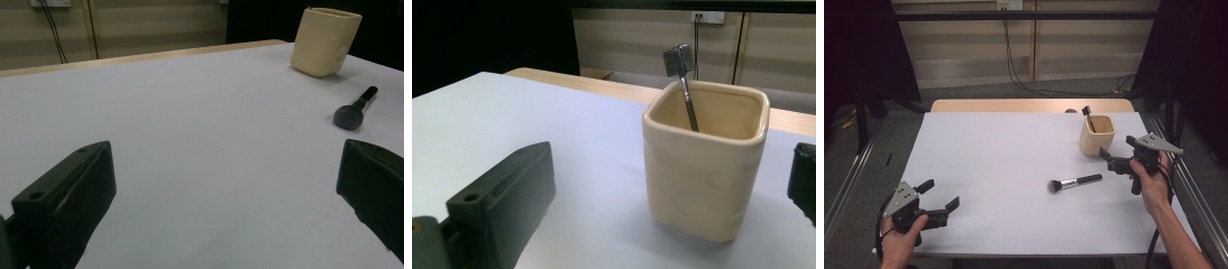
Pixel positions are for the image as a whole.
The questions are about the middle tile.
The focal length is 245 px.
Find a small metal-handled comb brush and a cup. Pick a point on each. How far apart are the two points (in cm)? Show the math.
Small metal-handled comb brush: at (681, 78), depth ≈ 21.2 cm
Cup: at (706, 163), depth ≈ 15.6 cm
Offset in the image plane ≈ 6.7 cm
Depth offset = 21.2 - 15.6 = 5.6 cm
Straight-line distance = sqrt(offset in the image plane^2 + depth offset^2) = sqrt(6.7^2 + 5.6^2) = 8.7 cm
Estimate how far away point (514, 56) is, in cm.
121.8
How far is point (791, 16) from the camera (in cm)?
117.5
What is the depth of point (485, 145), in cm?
33.6
